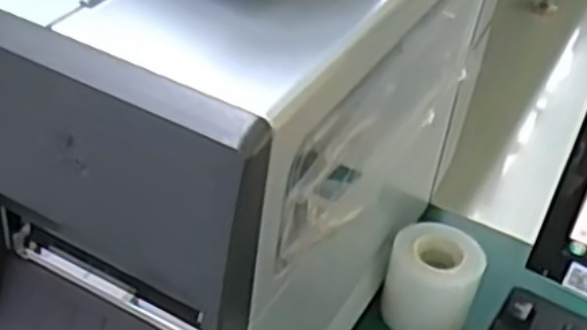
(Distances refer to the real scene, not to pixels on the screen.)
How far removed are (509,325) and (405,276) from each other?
0.248ft

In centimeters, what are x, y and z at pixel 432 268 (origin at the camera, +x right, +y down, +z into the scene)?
(9.7, 7.3, 59.6)

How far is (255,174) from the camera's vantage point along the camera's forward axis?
333mm

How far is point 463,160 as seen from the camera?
223.7 cm

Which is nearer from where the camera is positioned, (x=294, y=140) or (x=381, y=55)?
(x=294, y=140)

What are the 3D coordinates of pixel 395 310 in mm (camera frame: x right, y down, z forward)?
(72, 103, 603)

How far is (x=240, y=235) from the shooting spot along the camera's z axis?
345 mm

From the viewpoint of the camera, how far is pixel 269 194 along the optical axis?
0.356m

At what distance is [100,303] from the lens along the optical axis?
1.497ft

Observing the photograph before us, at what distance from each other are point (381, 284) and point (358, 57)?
10.26 inches

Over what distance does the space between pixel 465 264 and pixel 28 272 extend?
0.296 metres

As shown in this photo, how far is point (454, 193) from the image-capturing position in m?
2.153

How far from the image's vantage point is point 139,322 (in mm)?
448

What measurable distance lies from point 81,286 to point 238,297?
0.412ft

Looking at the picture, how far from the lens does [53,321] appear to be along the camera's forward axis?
468mm

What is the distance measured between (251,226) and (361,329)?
0.264 metres

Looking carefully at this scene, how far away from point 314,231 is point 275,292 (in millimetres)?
40

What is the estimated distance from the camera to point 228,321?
37.7cm

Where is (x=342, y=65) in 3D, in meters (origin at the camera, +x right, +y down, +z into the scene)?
(0.022, -0.045, 0.383)
